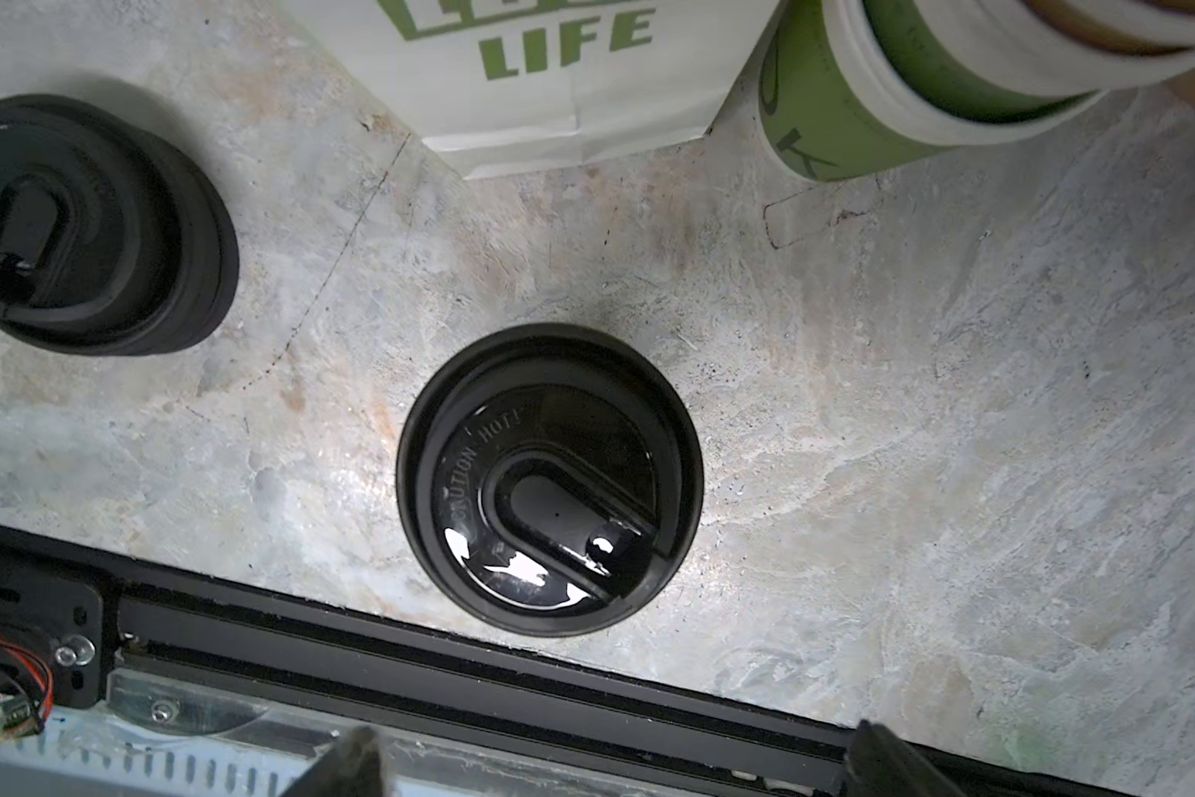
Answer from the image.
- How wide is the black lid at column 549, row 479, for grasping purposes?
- Best guess: 8.9 centimetres.
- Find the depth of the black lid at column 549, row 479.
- It's about 13.8 centimetres away.
